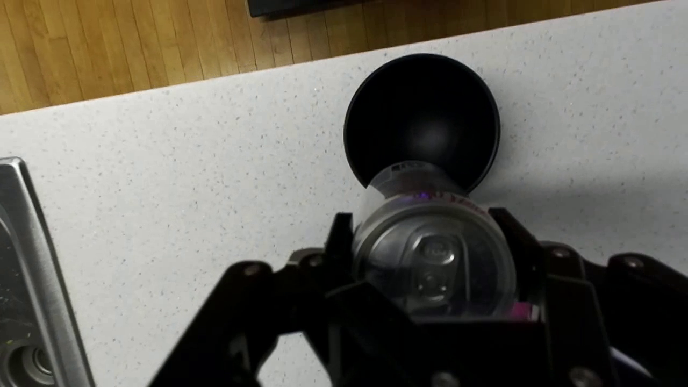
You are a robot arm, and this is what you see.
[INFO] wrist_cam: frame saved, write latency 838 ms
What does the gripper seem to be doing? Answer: It is holding a drink can over the counter, next to or above a round container.
What's the length of the vector from point (x=406, y=54) to the bowl at (x=419, y=108) (cm)? No need to be exact. Say it as you would aloud. Answer: Five centimetres.
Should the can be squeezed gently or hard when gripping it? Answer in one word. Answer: Gently
distance from camera to the bowl at (x=419, y=108) (cm)? No need to be exact. Say it as you would aloud. Answer: Thirty-five centimetres.
Give the depth of point (x=406, y=54) relative to the camera. Give it in cm. No need to be exact. Say it as you would aloud. Answer: Thirty-six centimetres.
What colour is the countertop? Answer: White with small speckles
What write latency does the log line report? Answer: 838 ms
